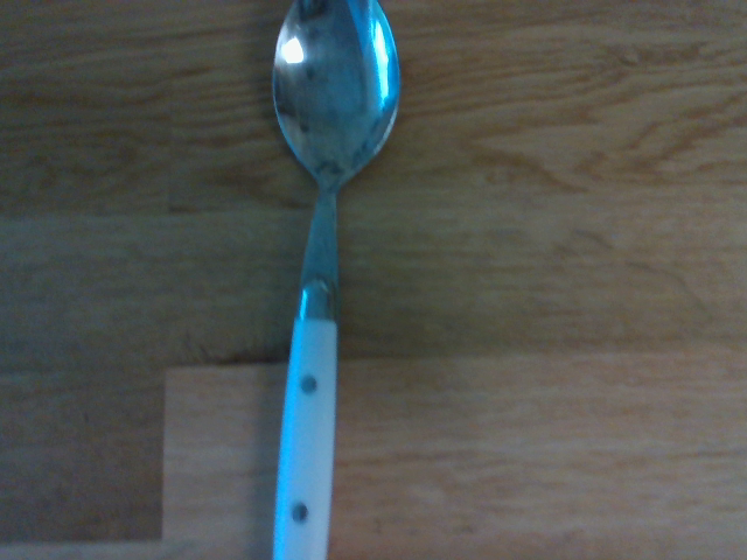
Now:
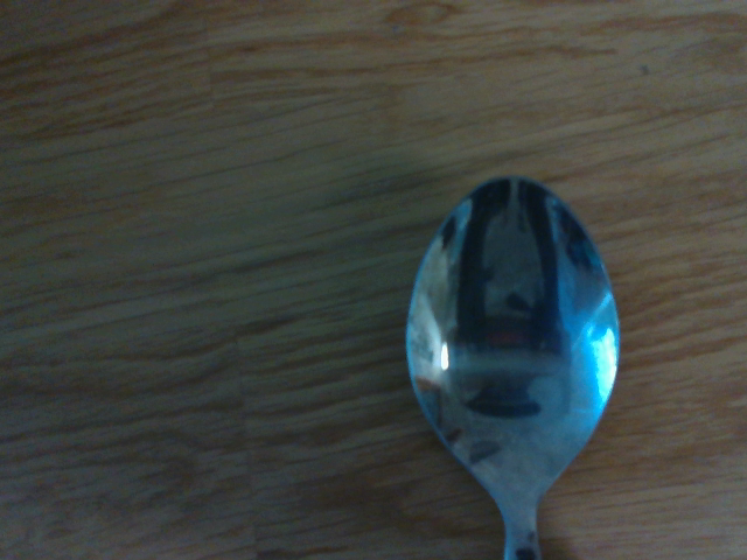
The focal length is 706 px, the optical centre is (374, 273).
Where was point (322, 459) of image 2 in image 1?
[217, 156]
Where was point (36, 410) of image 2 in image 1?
[41, 111]
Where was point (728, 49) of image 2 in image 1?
out of view
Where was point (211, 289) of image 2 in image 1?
[159, 48]
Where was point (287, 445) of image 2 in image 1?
[196, 146]
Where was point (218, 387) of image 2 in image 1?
[157, 108]
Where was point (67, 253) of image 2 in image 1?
[70, 18]
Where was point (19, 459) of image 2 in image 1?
[27, 139]
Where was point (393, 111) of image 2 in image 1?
out of view
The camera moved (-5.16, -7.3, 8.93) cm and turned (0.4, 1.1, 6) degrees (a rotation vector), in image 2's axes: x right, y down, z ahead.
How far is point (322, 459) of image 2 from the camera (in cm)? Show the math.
In image 1: (217, 156)
Lens distortion: small
Corrected for the turn = (217, 156) rotated by (-0.4, -1.1, -6) degrees = (192, 178)
Disparity in y = 178 - 459 = -281 px
Pixels from centre = 178 - 273 = -95 px
Depth = (focal length × move down - pixels from centre × move ahead) / disparity = (706 × (-7.3) - (-95) × 8.93) / (-281) = (-5153.8 - (-848.35)) / (-281) = -4305.45 / (-281) = 15.3 cm
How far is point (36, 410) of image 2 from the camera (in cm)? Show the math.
In image 1: (41, 111)
Lens distortion: small
Corrected for the turn = (41, 111) rotated by (-0.4, -1.1, -6) degrees = (10, 151)
Disparity in y = 151 - 410 = -259 px
Pixels from centre = 151 - 273 = -122 px
Depth = (focal length × move down - pixels from centre × move ahead) / disparity = (706 × (-7.3) - (-122) × 8.93) / (-259) = (-5153.8 - (-1089.46)) / (-259) = -4064.34 / (-259) = 15.7 cm
